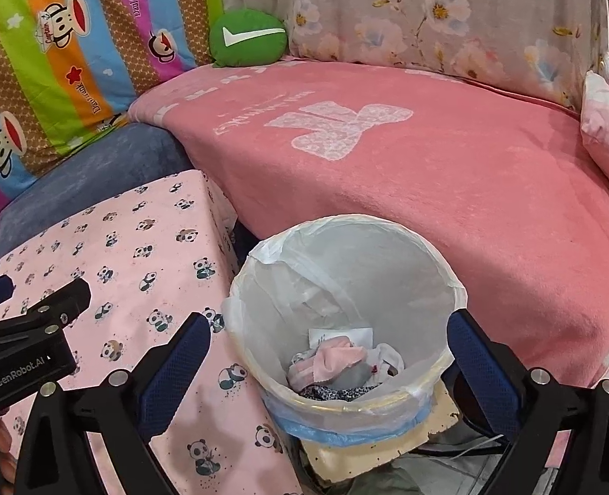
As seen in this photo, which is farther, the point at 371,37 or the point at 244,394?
the point at 371,37

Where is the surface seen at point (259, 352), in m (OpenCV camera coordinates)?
(-0.050, 0.115, 0.306)

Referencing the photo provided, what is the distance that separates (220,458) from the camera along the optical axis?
7.84 inches

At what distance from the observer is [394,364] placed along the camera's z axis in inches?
16.97

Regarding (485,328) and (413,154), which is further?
(413,154)

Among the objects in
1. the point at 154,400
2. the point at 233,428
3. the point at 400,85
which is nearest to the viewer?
the point at 154,400

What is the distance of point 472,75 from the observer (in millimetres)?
678

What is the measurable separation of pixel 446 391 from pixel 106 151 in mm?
1130

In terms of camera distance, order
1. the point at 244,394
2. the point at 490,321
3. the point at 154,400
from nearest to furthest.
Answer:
the point at 154,400
the point at 244,394
the point at 490,321

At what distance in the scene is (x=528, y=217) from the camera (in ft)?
0.993

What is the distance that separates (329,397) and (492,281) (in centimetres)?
25.8

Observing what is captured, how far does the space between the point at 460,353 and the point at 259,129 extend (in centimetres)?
53.5

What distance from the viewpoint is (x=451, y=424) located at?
380 mm

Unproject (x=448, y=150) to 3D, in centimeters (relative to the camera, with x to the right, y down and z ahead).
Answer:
(23.5, -15.9, 42.4)

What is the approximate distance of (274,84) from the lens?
78.4 centimetres

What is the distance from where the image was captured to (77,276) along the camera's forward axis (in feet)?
1.219

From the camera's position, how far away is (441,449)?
66.8 centimetres

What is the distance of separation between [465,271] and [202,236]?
35.1 centimetres

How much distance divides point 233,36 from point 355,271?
1157 mm

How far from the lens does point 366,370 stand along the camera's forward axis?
0.409 metres

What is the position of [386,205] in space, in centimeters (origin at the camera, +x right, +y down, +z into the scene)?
(10.3, -5.3, 35.9)

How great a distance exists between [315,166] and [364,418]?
1.123ft
